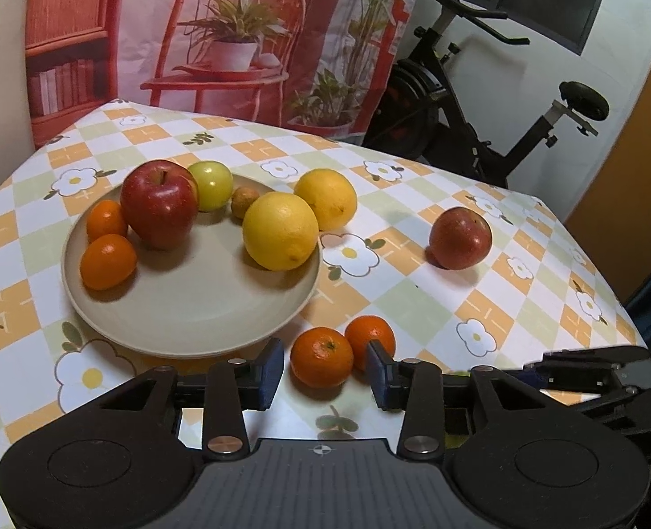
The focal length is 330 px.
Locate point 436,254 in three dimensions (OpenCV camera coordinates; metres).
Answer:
(0.110, -0.010, 0.317)

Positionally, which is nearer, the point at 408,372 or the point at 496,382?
the point at 496,382

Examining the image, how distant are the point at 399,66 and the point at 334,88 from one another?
15.66 inches

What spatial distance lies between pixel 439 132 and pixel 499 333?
1.215 m

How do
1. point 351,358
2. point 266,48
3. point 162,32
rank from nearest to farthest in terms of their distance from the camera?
point 351,358, point 162,32, point 266,48

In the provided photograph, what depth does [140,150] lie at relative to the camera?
1.123ft

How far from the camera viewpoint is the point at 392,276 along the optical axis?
11.66 inches

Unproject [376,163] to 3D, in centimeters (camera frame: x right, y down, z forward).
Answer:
(7.5, -14.8, 47.1)

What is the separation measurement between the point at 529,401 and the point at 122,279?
0.233m

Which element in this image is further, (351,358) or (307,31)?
(307,31)

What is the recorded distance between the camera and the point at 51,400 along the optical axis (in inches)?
5.33

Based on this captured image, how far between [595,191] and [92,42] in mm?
1281

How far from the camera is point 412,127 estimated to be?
131.5cm

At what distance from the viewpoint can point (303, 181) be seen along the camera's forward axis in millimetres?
290

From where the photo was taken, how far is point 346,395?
0.658ft

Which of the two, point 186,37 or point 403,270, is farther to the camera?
point 186,37

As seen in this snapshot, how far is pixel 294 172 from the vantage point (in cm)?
38.4

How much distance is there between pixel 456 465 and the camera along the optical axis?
0.050 metres

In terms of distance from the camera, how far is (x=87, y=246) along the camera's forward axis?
205 millimetres

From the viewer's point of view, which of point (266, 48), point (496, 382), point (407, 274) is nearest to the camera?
point (496, 382)

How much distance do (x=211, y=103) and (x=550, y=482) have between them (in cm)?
96.2

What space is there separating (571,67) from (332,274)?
148.9 cm

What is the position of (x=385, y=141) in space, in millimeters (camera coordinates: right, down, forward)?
(272, -560, 1429)
